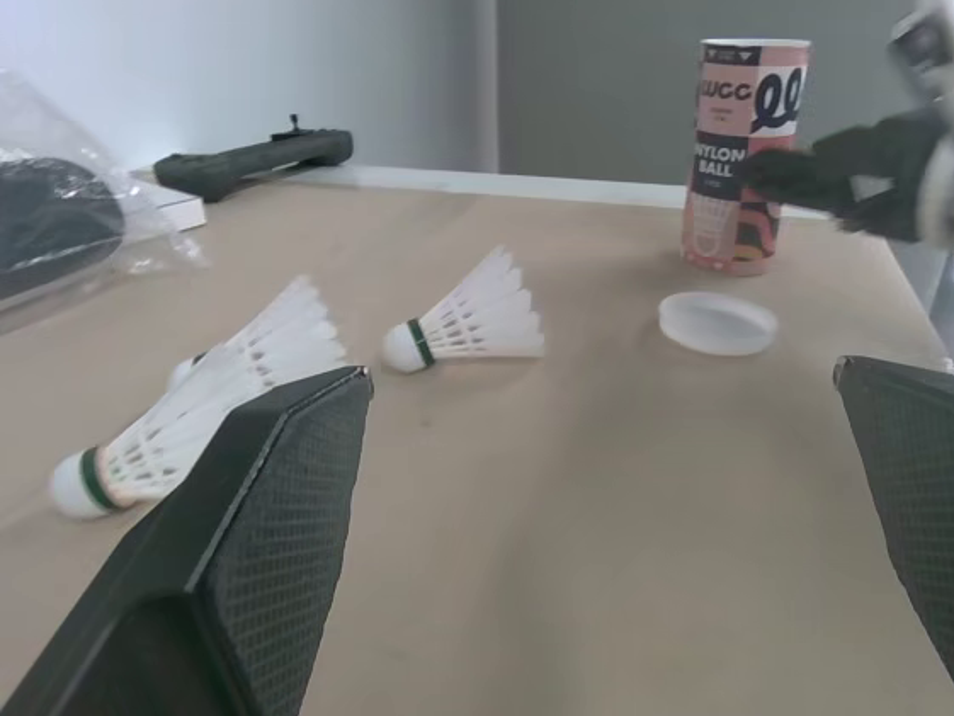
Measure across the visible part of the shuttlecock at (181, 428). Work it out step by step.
True span ≈ 12.9 cm
Endpoints: (70, 515), (325, 319)
Span in the image = sqrt((325 - 70)^2 + (515 - 319)^2) = 322 px
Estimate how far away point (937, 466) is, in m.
0.076
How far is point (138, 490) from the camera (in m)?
0.236
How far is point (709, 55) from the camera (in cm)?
42.8
